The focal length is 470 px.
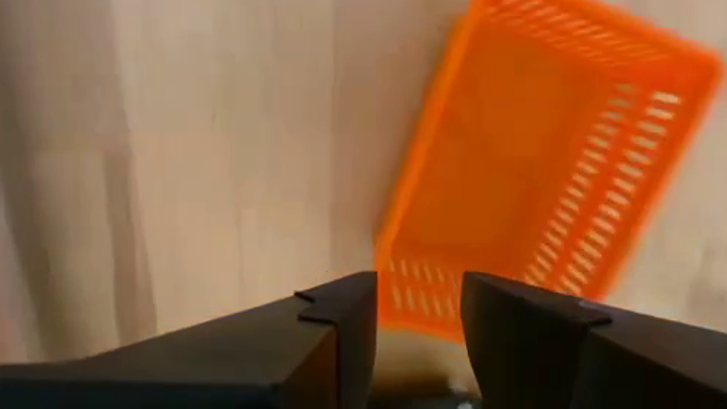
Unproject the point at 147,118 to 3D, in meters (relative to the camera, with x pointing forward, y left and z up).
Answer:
(0.231, 0.104, 0.042)

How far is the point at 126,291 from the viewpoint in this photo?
0.262m

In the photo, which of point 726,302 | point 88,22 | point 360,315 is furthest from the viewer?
point 726,302

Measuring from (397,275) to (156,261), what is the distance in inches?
5.16

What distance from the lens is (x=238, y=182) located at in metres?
0.249

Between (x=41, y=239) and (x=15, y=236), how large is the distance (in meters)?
0.011

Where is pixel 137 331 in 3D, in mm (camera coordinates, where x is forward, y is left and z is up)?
(272, 129, -73)

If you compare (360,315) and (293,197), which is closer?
(360,315)

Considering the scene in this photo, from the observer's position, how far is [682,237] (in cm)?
30.5

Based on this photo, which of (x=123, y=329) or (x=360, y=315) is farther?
(x=123, y=329)

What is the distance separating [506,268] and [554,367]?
0.233 m

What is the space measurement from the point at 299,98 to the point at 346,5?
0.050m

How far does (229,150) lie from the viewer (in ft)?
0.795

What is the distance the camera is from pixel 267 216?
10.15 inches

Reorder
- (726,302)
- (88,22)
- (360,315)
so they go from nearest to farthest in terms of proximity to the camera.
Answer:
1. (360,315)
2. (88,22)
3. (726,302)

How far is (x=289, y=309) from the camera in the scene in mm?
69

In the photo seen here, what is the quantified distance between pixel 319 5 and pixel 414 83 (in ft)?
0.196

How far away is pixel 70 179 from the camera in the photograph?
0.774ft

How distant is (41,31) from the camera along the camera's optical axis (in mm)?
211

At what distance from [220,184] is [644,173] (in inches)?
8.65

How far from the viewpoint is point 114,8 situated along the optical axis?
21.2 cm

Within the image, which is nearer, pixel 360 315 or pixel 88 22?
pixel 360 315

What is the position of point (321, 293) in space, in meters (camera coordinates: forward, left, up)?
(0.079, 0.007, -0.015)
